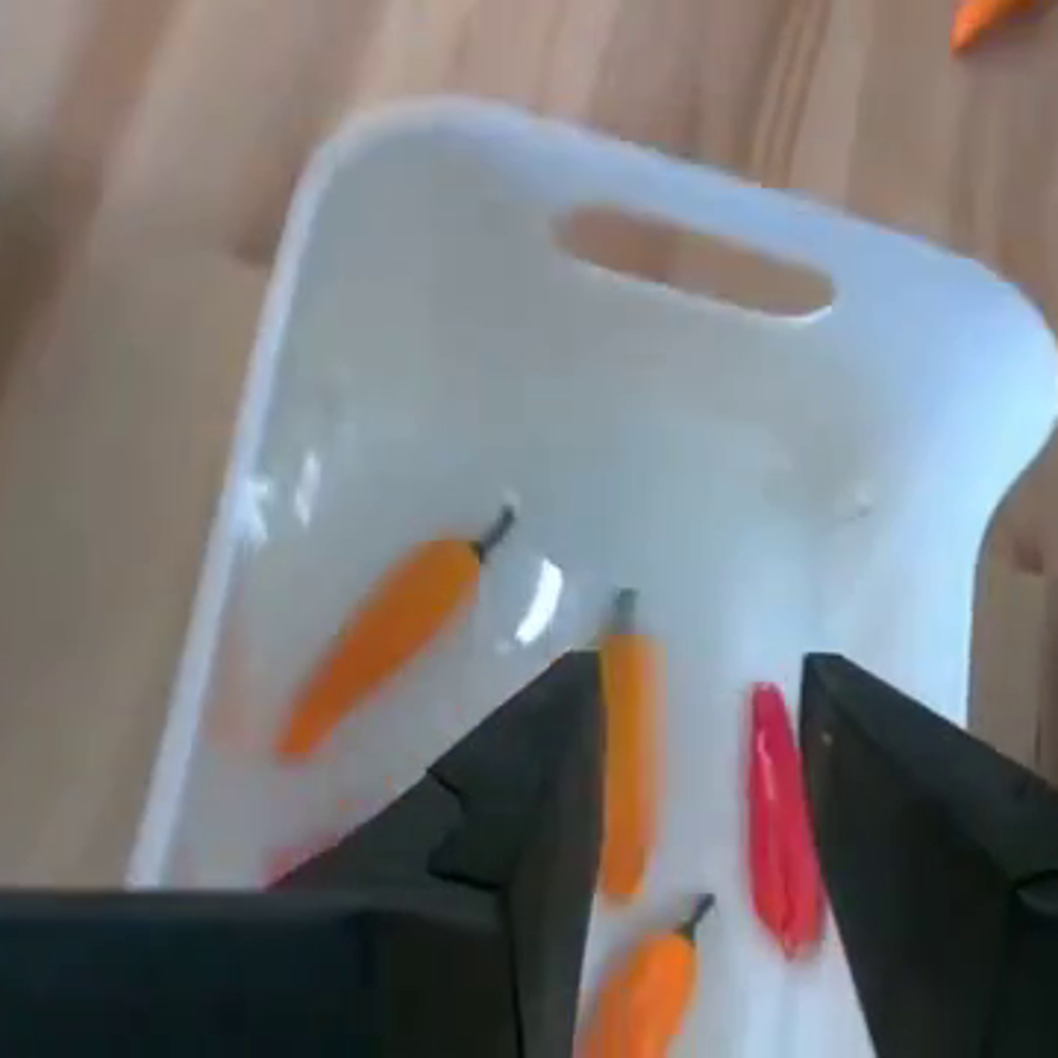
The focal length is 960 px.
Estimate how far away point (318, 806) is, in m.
0.192
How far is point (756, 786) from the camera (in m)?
0.217
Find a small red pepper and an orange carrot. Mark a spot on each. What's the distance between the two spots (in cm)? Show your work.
Small red pepper: at (786, 877), depth ≈ 20.8 cm
Orange carrot: at (427, 586), depth ≈ 20.0 cm
Offset across the image ≈ 10.0 cm
Depth offset = 20.8 − 20.0 = 0.8 cm
Distance = √(offset across the image² + depth offset²) = √(10.0² + 0.8²) = 10.0 cm
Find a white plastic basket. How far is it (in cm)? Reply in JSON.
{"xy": [753, 465], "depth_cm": 23.1}
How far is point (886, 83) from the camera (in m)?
0.293
